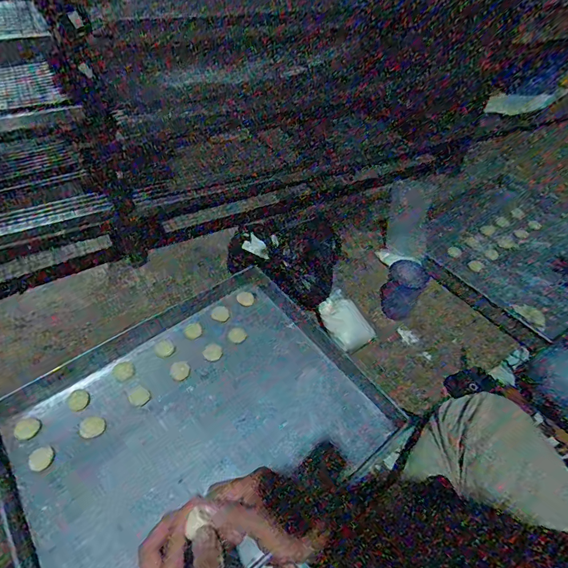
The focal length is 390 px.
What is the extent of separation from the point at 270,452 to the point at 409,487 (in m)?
0.217

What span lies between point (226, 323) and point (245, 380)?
0.121 meters

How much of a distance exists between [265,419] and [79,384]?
31.4 cm

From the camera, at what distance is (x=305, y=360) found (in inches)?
27.18

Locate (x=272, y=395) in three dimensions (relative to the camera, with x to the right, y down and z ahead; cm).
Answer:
(-2.0, 19.0, 66.9)

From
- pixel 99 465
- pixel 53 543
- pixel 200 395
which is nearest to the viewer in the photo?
pixel 53 543

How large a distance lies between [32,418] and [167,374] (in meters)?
0.206

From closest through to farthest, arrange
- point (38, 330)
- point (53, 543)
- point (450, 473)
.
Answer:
point (450, 473) < point (53, 543) < point (38, 330)

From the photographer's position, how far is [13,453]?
56.6 cm

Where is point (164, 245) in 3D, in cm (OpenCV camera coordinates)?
(-25.8, -8.3, 84.9)

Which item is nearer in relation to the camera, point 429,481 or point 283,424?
point 429,481

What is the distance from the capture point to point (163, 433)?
62.8cm

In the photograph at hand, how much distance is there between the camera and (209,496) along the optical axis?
58.2 cm

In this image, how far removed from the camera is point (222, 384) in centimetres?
68.2

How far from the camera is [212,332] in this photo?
738 millimetres

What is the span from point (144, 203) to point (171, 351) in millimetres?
314

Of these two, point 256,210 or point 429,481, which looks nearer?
point 429,481

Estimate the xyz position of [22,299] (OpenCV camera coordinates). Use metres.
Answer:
(-0.498, 0.030, 0.750)

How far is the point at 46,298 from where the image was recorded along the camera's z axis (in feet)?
2.526

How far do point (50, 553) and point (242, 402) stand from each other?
316 mm

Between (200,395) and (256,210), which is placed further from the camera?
(256,210)

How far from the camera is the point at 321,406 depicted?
64.0 centimetres

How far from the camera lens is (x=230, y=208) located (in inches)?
32.04
